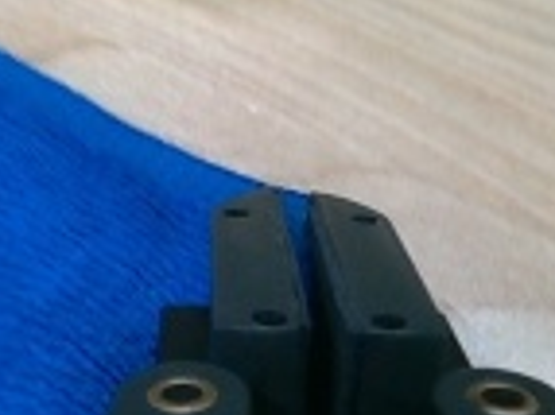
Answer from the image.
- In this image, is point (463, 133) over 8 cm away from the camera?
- Yes
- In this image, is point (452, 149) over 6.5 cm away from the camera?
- Yes
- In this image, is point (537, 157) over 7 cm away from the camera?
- Yes
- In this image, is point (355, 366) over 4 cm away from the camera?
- Yes
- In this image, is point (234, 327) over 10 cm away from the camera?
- No
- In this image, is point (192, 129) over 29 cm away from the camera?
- No
